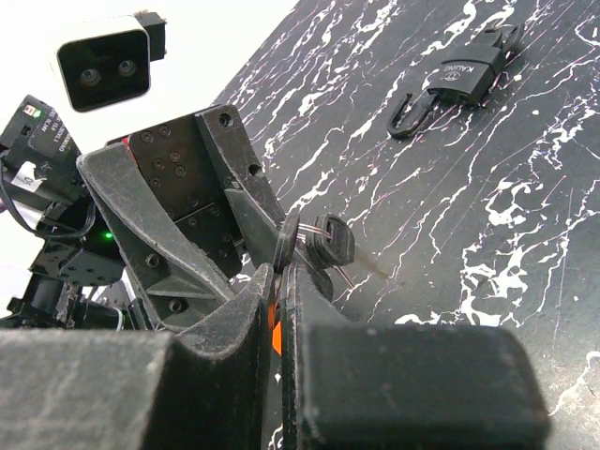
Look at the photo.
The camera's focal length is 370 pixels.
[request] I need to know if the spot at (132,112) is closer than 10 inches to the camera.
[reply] No
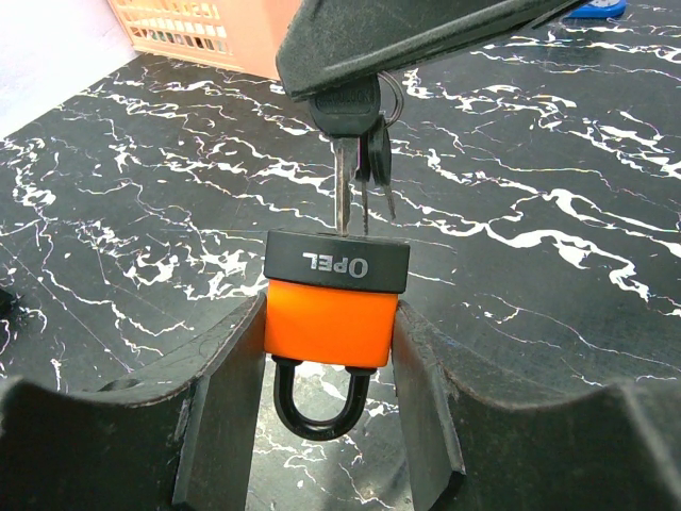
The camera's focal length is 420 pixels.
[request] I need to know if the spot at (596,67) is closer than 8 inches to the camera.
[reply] No
